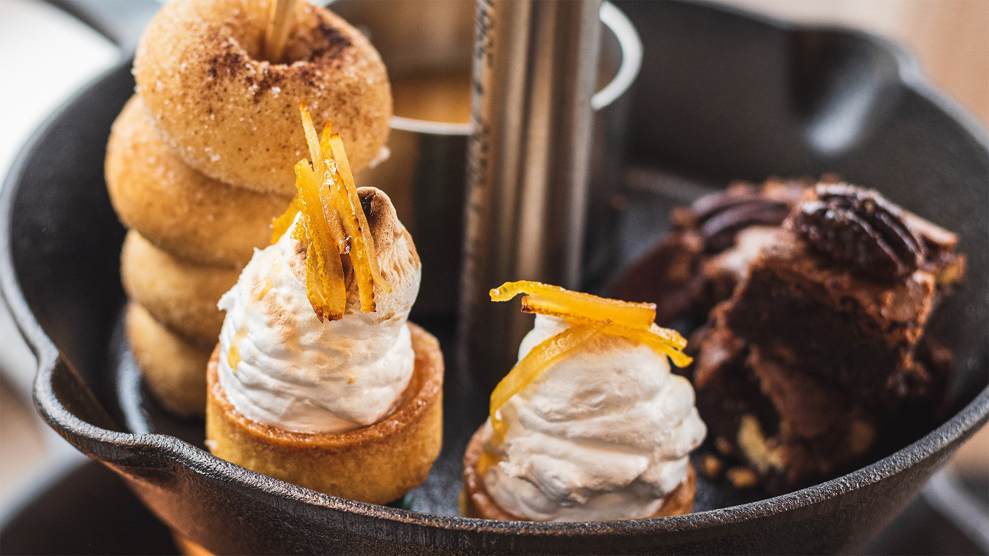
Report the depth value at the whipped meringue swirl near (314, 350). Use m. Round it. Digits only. 0.27
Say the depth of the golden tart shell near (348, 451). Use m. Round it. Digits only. 0.28
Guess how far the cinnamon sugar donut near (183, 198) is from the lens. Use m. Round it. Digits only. 0.30
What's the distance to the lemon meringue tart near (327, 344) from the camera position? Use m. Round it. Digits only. 0.27
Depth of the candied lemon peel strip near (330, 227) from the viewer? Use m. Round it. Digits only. 0.26
